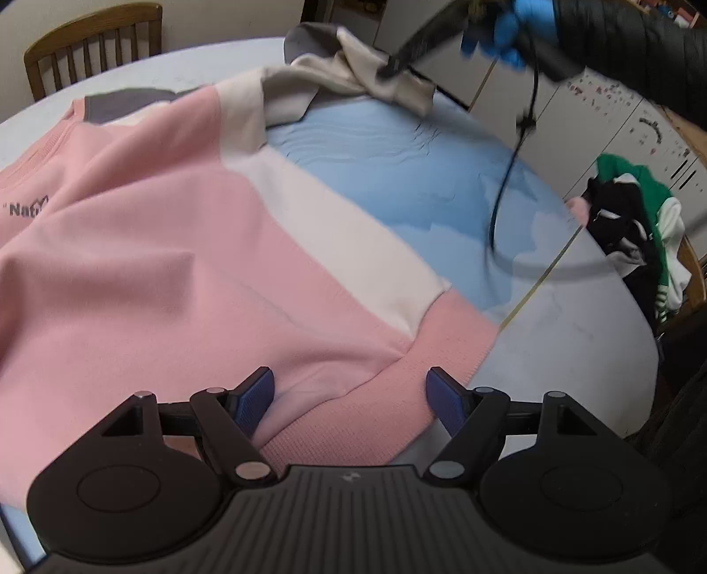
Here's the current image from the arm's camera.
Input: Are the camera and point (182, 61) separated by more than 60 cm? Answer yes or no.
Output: no
